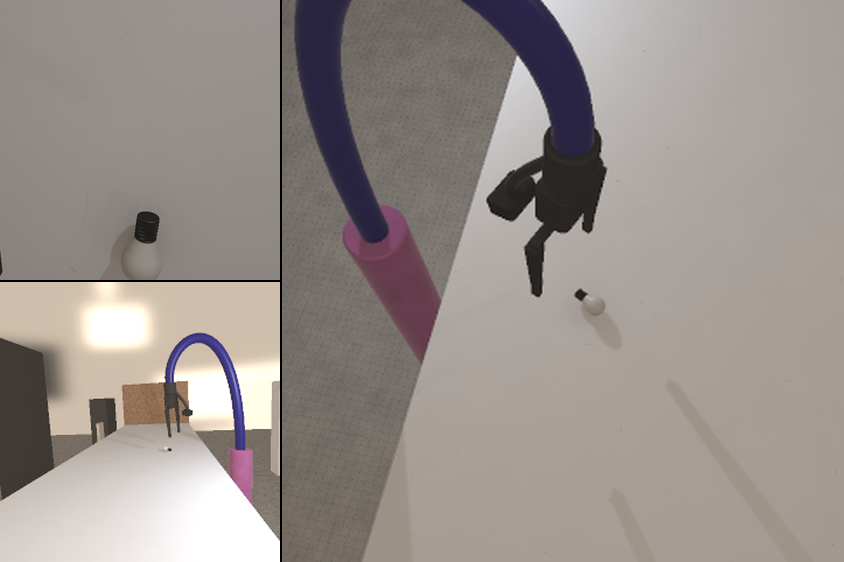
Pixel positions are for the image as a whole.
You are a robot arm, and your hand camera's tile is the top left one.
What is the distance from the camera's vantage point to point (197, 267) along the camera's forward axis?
0.628 feet

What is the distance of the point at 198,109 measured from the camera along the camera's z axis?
0.558 feet

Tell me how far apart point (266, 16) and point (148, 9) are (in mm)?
65

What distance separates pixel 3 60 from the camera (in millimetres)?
163

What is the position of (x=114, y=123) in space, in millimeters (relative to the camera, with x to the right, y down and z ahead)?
(-15, -10, 171)

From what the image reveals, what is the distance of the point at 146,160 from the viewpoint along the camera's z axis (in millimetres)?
176

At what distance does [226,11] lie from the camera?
159 millimetres

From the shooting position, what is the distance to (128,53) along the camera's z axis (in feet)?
0.536

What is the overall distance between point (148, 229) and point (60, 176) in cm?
6.4

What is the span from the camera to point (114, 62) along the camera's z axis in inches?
6.47

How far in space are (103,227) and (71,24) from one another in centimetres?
12.7

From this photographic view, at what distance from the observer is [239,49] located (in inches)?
6.44

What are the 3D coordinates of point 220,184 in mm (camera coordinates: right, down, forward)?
(50, 28, 180)
